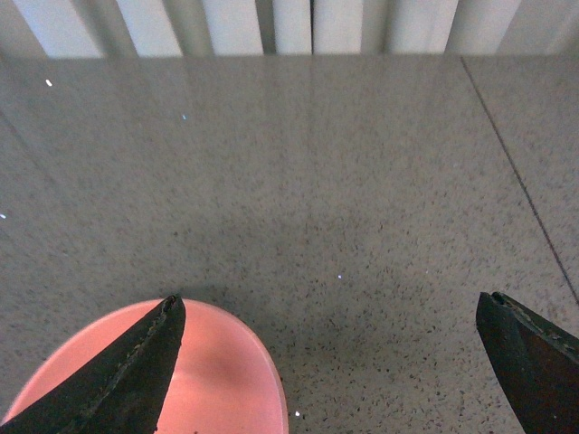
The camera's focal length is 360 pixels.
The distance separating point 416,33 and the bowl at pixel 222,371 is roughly 0.452 metres.
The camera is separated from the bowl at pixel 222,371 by 0.236 metres.
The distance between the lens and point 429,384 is 0.231 metres.
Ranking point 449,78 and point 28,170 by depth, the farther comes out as point 449,78.
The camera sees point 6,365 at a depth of 0.250 metres.
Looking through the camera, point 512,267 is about 0.280 metres away.
